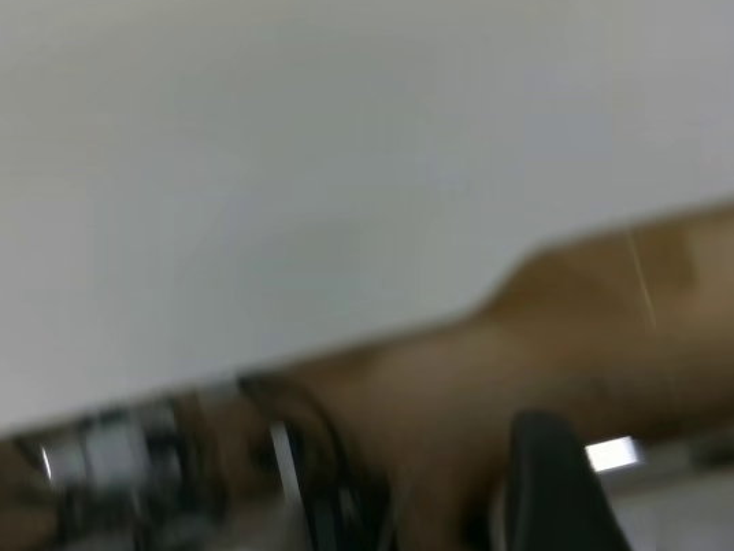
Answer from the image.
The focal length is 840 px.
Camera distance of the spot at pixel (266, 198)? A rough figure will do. 41 cm.
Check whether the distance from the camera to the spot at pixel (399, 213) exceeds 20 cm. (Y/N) Y.
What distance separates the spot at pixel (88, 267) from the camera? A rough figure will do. 40 cm.
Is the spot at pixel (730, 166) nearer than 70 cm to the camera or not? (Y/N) Y.
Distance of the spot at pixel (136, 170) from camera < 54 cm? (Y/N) Y.
